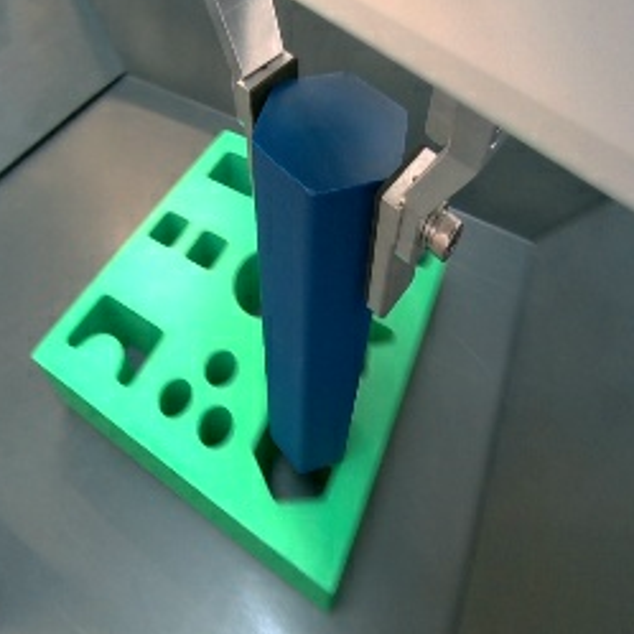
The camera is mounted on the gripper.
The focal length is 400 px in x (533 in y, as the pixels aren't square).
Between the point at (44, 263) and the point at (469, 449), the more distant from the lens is the point at (44, 263).
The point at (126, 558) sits 25.2 centimetres from the camera.
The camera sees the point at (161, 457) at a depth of 23.3 centimetres.
